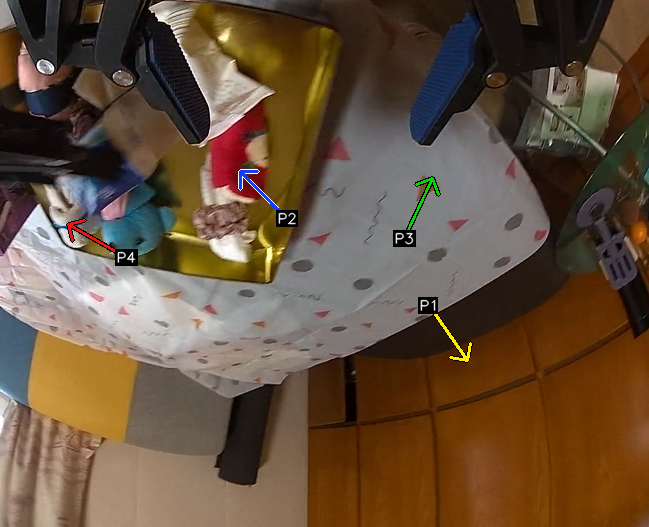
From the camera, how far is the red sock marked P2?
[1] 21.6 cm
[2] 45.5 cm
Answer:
[1]
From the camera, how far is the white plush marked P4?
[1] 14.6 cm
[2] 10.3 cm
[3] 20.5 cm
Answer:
[3]
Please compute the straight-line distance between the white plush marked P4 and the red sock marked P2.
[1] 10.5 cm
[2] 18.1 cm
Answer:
[2]
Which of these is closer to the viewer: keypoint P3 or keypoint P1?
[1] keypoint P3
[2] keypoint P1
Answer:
[1]
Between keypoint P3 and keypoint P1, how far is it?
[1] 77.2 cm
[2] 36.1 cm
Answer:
[1]
